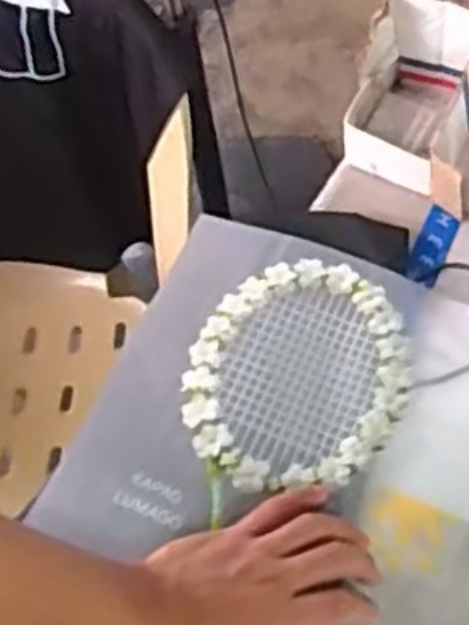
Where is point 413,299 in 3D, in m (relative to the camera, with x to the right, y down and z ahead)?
(0.135, -0.010, 0.716)

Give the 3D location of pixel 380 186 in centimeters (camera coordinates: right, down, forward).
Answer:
(11.9, -10.3, 76.9)

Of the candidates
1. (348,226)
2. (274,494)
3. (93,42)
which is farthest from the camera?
(93,42)

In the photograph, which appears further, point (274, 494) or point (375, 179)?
point (375, 179)

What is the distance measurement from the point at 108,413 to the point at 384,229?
0.812 ft

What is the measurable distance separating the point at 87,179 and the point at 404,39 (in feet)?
1.440

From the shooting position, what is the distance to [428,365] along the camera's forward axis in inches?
27.62

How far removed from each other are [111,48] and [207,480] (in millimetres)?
459

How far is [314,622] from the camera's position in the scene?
59.6 cm

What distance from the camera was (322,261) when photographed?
2.378 feet

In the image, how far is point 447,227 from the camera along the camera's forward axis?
749 millimetres

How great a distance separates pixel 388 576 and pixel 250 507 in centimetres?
10.2

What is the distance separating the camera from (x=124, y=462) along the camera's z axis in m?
0.673

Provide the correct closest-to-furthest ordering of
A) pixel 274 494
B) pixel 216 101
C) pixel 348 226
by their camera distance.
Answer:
1. pixel 274 494
2. pixel 348 226
3. pixel 216 101

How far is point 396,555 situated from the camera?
644 millimetres

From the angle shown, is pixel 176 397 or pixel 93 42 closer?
pixel 176 397

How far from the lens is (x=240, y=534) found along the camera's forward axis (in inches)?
24.89

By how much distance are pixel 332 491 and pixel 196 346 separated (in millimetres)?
142

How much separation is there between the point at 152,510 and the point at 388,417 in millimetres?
171

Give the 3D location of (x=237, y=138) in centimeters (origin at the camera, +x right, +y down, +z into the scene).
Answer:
(0.6, -31.3, 171.5)

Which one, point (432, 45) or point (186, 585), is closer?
point (186, 585)

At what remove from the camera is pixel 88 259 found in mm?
1135

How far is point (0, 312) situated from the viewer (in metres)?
1.126
